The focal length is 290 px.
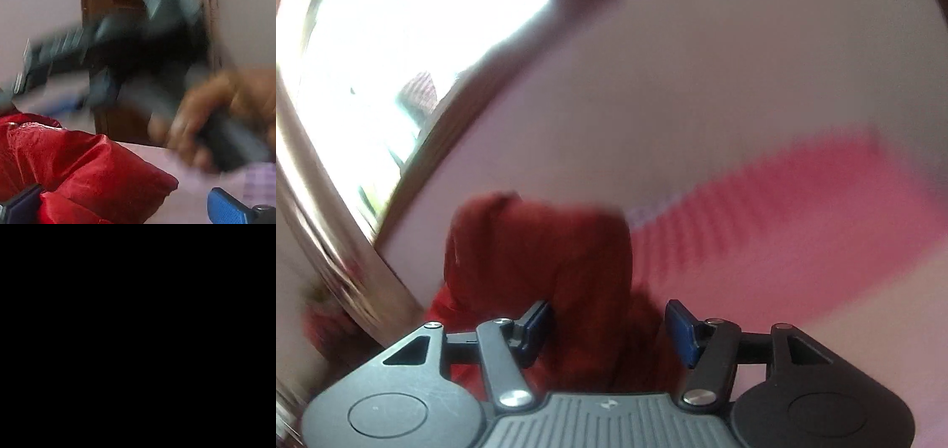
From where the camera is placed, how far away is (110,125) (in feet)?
3.29

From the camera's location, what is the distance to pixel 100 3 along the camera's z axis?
91.7cm

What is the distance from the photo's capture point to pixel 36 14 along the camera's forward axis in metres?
0.72

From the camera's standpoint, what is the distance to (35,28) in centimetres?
72.0

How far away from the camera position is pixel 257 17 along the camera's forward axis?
1331 mm

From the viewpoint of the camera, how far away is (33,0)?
0.70m

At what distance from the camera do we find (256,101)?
0.672 feet

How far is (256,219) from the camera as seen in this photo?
3.51 inches
